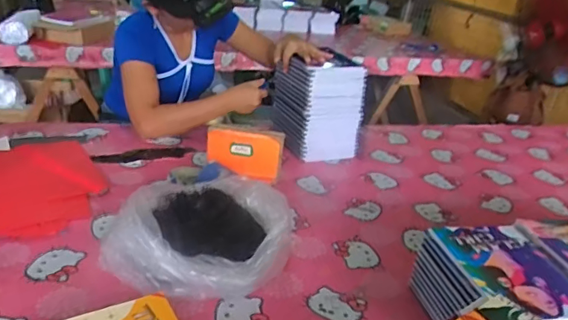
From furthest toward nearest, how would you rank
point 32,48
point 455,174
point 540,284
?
point 32,48
point 455,174
point 540,284

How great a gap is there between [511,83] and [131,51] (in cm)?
193.9

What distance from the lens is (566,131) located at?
1.601m

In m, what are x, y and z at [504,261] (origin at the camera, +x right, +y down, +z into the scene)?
(0.308, 0.141, 0.666)

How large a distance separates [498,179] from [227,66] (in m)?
1.422

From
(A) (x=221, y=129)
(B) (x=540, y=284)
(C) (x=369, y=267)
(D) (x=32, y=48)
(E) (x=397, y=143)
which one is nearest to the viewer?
(B) (x=540, y=284)

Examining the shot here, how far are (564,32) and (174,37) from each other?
1.614 metres

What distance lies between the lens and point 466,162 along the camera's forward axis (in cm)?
130.2

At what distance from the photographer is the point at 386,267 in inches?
32.48

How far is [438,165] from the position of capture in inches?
49.17

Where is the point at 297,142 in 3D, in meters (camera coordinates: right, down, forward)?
(0.034, -0.044, 1.191)

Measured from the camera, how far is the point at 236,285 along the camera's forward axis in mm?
657

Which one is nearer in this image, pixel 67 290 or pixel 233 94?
pixel 67 290

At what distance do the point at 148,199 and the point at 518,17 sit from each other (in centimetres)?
209.7

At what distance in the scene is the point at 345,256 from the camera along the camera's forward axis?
2.773 ft

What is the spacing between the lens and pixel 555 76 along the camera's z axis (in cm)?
226.6

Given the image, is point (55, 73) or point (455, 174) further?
point (55, 73)

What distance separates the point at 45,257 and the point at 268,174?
1.557 ft

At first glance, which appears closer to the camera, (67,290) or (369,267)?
(67,290)

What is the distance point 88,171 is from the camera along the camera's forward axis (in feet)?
3.356

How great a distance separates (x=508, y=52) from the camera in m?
2.527

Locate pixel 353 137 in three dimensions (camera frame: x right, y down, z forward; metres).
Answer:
(0.174, -0.055, 1.199)

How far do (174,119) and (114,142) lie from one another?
0.157m
